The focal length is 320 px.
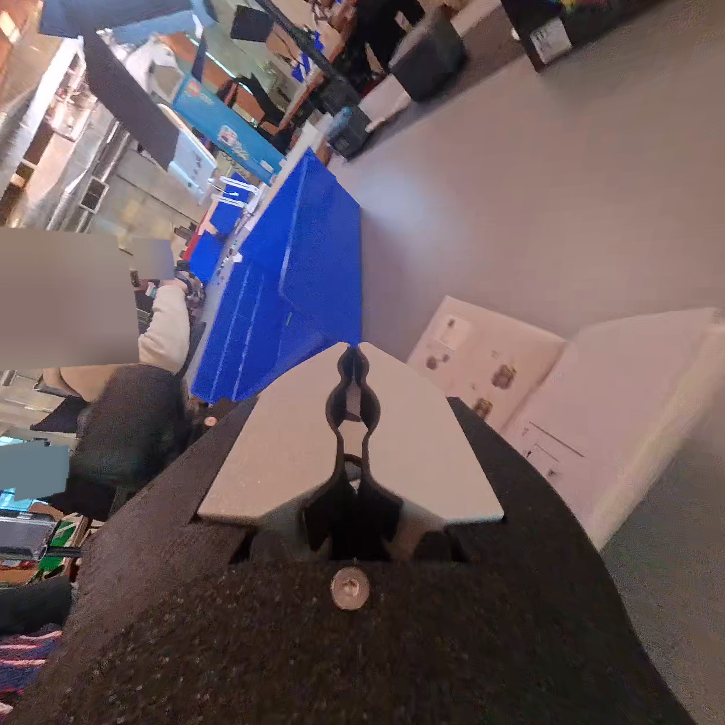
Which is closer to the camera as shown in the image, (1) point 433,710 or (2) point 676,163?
(1) point 433,710

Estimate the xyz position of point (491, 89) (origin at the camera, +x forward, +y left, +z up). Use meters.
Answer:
(0.334, -0.131, 0.278)

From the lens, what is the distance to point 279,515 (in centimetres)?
6.4

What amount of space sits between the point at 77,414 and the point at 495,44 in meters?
1.27

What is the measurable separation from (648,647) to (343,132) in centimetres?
68.3

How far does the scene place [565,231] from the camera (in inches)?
7.99

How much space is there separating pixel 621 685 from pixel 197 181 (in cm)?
142.2

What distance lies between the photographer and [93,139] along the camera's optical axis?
4.87 metres

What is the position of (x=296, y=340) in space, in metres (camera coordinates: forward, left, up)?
(0.458, 0.096, 0.032)

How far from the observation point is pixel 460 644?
0.04 m

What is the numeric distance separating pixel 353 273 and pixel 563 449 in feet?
0.95

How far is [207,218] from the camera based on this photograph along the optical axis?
158.7cm

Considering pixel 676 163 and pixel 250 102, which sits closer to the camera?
pixel 676 163

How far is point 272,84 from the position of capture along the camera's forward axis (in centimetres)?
482.4

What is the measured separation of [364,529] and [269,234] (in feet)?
1.55

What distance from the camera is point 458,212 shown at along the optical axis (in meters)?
0.29

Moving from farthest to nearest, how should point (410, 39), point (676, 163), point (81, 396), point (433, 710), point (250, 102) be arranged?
point (250, 102) → point (81, 396) → point (410, 39) → point (676, 163) → point (433, 710)

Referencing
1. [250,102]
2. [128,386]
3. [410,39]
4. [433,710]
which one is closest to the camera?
[433,710]

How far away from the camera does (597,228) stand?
189 mm

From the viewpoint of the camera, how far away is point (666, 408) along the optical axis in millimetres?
114

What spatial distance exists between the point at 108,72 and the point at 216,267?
25.27 inches

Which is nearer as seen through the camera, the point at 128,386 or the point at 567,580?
the point at 567,580

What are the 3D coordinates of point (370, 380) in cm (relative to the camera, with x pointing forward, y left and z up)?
(10.3, -0.2, -0.6)
